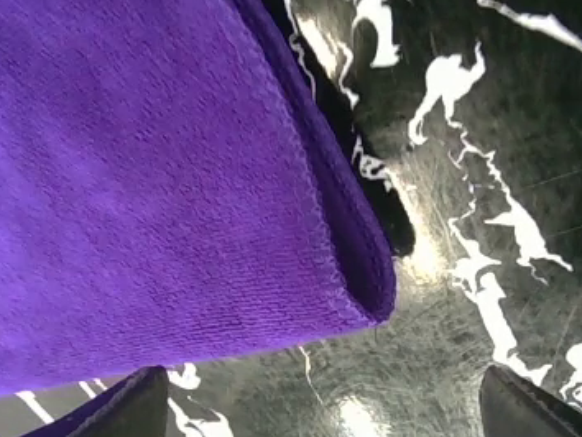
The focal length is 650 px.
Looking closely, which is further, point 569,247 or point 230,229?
point 230,229

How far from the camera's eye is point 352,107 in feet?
0.472

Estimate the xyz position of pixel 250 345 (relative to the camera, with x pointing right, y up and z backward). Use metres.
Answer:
(-0.011, -0.034, -0.172)

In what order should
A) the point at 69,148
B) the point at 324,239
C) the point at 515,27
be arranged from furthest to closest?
the point at 69,148 → the point at 324,239 → the point at 515,27

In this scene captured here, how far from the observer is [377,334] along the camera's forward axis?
0.176 m

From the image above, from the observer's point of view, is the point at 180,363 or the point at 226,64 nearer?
the point at 226,64

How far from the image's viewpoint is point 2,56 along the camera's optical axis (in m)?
0.162

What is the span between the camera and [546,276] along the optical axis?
0.485 feet

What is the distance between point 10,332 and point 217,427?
77 millimetres

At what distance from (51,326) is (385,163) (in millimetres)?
125

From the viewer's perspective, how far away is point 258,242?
15.9 cm

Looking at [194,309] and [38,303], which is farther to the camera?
[38,303]

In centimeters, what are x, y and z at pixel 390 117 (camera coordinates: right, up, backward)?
(2.2, 2.2, -14.2)

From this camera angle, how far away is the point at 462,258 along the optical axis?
0.504 feet

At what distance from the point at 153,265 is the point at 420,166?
79 mm

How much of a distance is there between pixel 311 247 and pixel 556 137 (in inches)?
2.25

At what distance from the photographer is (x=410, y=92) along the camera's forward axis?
0.452 feet

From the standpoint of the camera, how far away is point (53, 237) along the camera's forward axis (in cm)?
18.9

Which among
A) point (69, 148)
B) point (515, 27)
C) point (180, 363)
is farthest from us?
point (180, 363)

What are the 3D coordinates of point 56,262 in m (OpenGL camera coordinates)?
(-0.069, -0.013, -0.194)

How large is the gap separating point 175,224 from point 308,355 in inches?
2.20

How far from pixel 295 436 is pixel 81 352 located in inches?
2.96

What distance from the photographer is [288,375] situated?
19.7 cm
